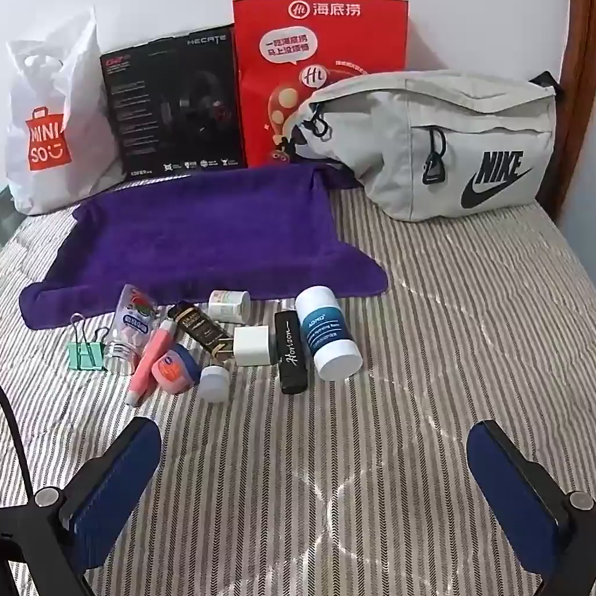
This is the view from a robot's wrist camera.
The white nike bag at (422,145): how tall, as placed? Its top is 17.4 centimeters up.
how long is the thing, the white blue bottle 8.2 centimeters end to end.
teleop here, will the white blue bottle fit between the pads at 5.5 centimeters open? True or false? true
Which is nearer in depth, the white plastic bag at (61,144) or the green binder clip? The green binder clip.
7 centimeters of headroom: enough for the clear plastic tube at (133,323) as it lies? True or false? true
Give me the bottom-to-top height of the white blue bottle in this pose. I'd say 3.4 centimeters.
